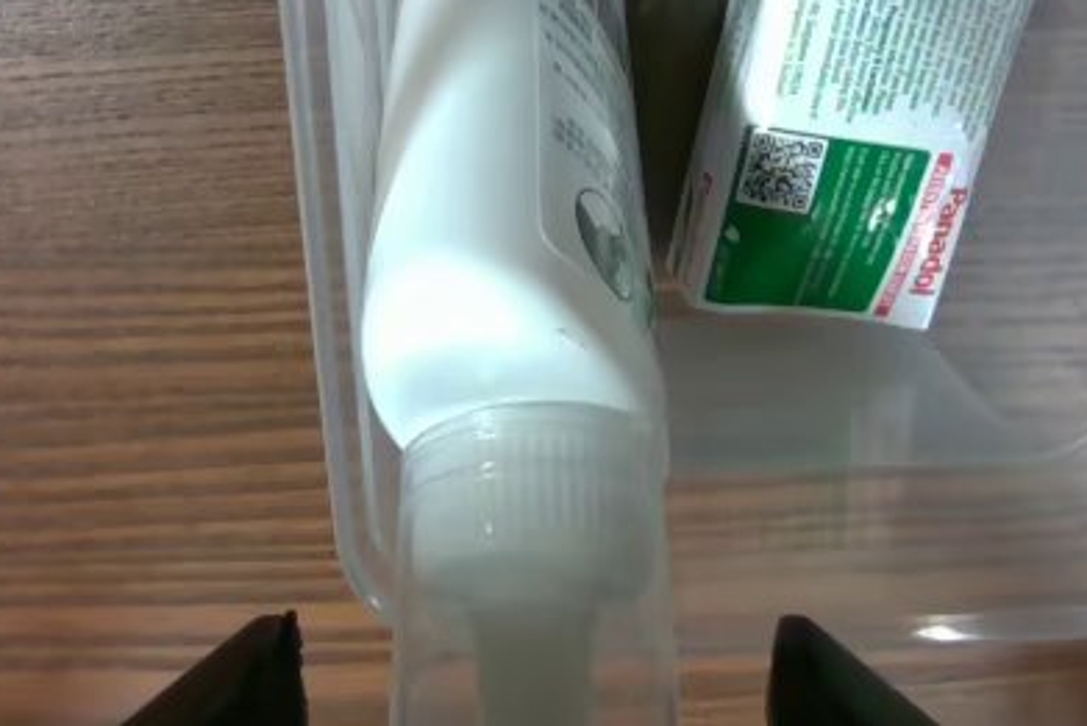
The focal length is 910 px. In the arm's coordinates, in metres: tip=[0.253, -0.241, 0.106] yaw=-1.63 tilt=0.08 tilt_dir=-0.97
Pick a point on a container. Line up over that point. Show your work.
Container: at (1055, 468)
Going straight down, the gripper lands at: (534, 661)
Gap right in the picture ≈ 0.140 m
Gap up in the picture ≈ -0.052 m (as if seen from straight overhead; perspective puts the point's pixel above the landing spot)
Picture right, in the arm's axes = (cos(yaw), sin(yaw)) = (cos(-1.63), sin(-1.63)) = (-0.059, -0.998)
Picture up, in the arm's axes = (-sin(yaw), cos(yaw)) = (0.998, -0.059)
Move = gap right × picture right + gap up × picture up = 0.140 × (-0.059, -0.998) + (-0.052) × (0.998, -0.059) = (-0.060, -0.137) m
New position = tip + move = (0.253, -0.241) + (-0.060, -0.137) = (0.193, -0.378) m
Distance to move = √((-0.060)² + (-0.137)²) = 0.150 m
Lined up before the move (within 0.02 m)? 0.150 ≥ 0.02, so no
